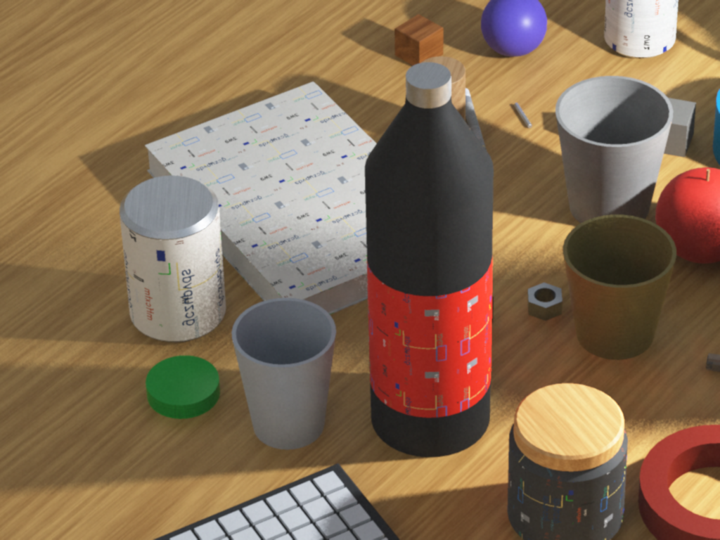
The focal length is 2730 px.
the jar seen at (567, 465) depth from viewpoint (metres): 1.84
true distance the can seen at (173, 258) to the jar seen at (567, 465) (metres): 0.36
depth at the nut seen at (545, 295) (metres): 2.10
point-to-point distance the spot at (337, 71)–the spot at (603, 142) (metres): 0.27
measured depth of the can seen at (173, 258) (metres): 2.02
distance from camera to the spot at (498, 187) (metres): 2.21
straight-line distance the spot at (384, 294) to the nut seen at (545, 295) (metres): 0.24
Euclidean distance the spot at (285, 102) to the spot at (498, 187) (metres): 0.19
